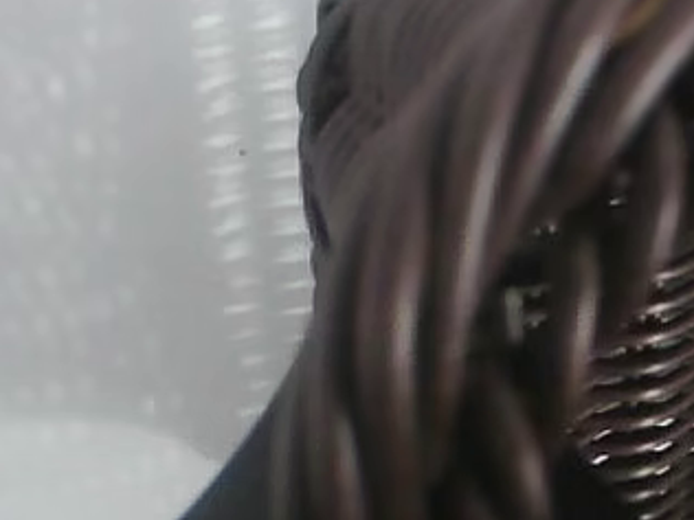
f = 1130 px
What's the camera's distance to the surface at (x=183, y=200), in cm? Roughly 22.3cm from the viewpoint.
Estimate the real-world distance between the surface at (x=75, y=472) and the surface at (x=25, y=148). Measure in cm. roughly 6.9cm
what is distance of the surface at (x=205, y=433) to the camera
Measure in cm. Looks like 24.4cm.
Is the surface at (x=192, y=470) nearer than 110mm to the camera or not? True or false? false
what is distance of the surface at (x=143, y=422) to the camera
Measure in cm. The surface at (x=143, y=422) sits about 23.8cm away.
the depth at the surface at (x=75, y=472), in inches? The camera is 9.4in from the surface at (x=75, y=472).
